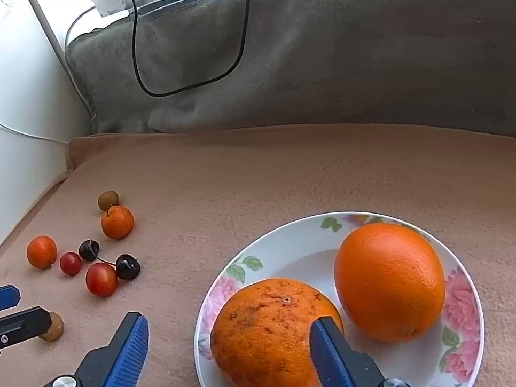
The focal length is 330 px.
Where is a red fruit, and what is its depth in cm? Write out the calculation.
Pixel: (102, 279)
Edges: (101, 262), (101, 297)
Apparent size = 297 - 262 = 35 px
Real size ~ 3.3 cm
Distance from the camera = focal length * real size / apparent size = 330 * 3.3 / 35 = 31.1 cm
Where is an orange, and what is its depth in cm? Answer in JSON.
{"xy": [259, 334], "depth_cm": 15.0}
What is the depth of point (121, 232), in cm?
34.9
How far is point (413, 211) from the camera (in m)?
0.251
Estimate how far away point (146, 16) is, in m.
0.325
